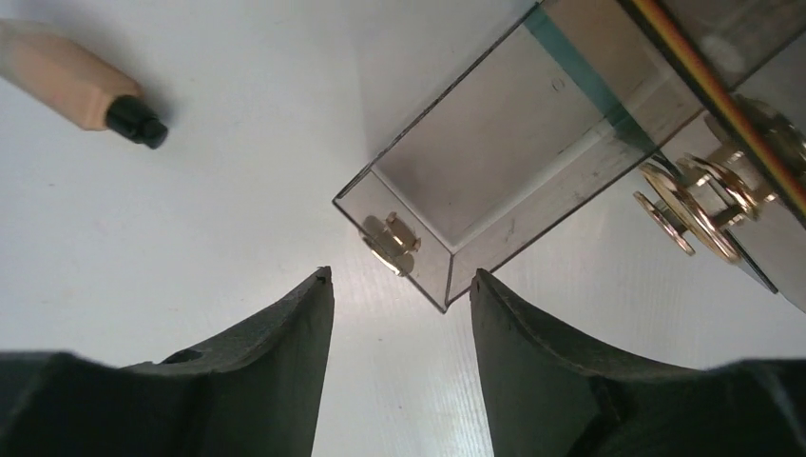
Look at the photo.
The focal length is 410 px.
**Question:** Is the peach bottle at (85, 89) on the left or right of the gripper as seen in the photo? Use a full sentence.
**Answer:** Measured against the claw, the peach bottle at (85, 89) lies left.

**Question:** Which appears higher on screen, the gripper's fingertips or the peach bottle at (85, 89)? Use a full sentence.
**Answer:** The peach bottle at (85, 89) is higher in the picture.

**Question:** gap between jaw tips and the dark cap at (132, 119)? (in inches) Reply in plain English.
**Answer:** Straight-line range from the fingertips to the dark cap at (132, 119): 7.9 in.

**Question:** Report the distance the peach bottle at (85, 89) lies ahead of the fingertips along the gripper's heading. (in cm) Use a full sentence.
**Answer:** Along the tool axis, the peach bottle at (85, 89) sits beyond the tool tip by 12.3 cm.

